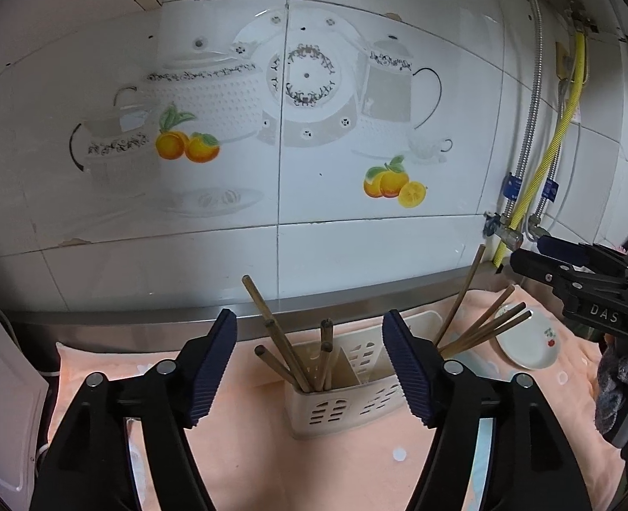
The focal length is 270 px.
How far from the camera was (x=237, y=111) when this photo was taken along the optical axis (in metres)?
0.218

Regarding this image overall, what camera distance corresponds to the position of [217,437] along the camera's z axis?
0.270 m

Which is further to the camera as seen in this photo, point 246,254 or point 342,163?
point 246,254

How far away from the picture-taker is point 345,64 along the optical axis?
0.218m

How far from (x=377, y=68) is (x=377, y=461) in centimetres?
46.8

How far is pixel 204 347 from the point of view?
9.1 centimetres

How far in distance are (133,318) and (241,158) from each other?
251mm

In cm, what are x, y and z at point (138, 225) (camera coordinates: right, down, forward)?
(-19.3, -3.1, 24.5)

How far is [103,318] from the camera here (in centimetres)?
27.3

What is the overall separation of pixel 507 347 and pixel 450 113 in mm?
439

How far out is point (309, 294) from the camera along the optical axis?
14.55 inches

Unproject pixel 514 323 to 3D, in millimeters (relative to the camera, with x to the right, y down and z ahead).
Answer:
(206, 71, 209)

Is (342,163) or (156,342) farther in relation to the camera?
(156,342)

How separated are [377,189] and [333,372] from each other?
22.2 cm

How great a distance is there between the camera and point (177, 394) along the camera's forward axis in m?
0.071

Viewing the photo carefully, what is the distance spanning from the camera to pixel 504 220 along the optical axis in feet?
1.226

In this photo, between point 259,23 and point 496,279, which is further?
point 496,279
